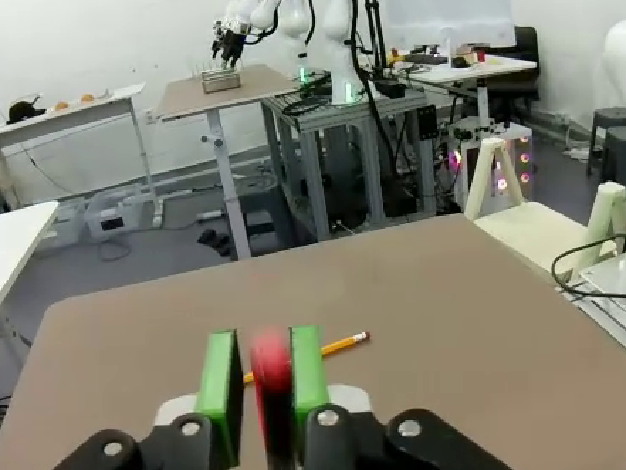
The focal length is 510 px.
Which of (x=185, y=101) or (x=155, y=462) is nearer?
(x=155, y=462)

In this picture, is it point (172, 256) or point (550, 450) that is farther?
point (172, 256)

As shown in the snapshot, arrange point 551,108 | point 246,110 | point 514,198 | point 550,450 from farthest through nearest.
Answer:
point 246,110, point 551,108, point 514,198, point 550,450

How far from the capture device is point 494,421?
1.261ft

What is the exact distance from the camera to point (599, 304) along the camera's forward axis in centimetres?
70.1

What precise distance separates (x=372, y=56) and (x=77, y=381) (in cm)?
267.2

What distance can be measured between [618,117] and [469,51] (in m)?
1.168

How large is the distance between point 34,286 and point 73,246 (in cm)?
54.7

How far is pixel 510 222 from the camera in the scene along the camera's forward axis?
1.133 metres

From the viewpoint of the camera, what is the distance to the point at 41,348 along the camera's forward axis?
0.555m

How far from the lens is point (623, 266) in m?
0.693

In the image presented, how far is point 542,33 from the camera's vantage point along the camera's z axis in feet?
10.798

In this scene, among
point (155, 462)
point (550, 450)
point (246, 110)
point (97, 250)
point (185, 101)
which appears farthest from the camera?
point (246, 110)

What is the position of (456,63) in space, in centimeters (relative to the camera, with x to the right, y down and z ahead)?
(68.8, -80.0, 228.0)

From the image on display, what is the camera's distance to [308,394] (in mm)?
120

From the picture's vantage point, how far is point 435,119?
2.313m

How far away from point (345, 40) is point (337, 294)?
1799mm

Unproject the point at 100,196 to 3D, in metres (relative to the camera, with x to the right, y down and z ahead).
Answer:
(-1.652, -0.296, 3.766)

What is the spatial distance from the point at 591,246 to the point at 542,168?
2.709 meters

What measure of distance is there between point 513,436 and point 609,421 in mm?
86

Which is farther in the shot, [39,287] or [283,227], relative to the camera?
[39,287]

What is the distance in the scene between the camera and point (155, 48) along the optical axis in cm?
362.7

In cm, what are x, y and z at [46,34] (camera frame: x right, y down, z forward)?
(-200.6, -153.1, 334.2)
